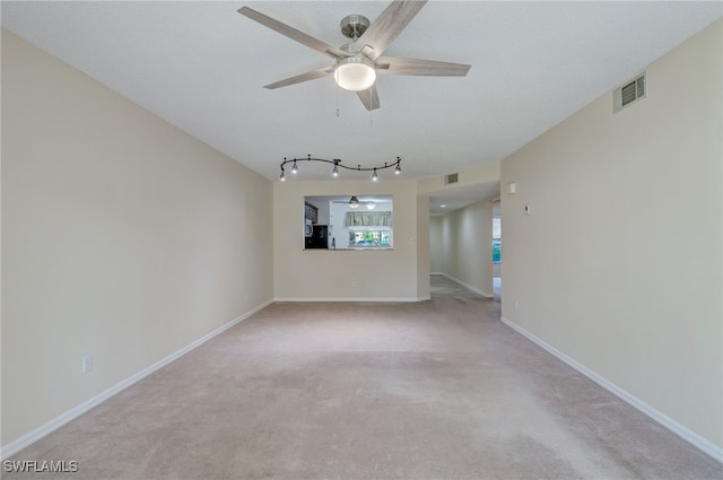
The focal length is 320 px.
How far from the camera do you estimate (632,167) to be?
238cm

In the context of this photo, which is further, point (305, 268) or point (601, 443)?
point (305, 268)

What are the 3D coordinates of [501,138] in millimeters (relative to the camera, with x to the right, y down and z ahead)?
(1647, -1200, 3791)

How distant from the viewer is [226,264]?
4488mm

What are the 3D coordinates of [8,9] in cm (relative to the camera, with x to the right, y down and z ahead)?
(-186, -122, 170)

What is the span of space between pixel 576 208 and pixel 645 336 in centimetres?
123

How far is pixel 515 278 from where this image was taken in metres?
4.36

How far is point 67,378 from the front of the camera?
2.20 m

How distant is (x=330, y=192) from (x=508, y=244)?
11.5 ft

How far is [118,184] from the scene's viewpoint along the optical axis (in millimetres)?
2648

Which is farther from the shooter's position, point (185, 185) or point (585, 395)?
point (185, 185)

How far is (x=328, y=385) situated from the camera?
8.88ft

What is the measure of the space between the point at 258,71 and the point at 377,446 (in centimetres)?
261

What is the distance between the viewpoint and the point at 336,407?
2.36 meters

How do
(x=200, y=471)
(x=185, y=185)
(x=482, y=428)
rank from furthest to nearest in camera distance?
(x=185, y=185)
(x=482, y=428)
(x=200, y=471)

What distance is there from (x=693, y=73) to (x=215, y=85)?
3194 millimetres

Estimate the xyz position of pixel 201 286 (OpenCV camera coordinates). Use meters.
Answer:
(-1.92, 0.56, 3.86)

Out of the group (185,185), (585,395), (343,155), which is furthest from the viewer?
(343,155)

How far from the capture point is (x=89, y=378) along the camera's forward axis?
2.37 metres

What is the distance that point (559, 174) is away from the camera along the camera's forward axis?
329 cm

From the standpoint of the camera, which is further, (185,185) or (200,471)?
(185,185)

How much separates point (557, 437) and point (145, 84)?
12.5 feet

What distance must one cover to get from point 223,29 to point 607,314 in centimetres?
346
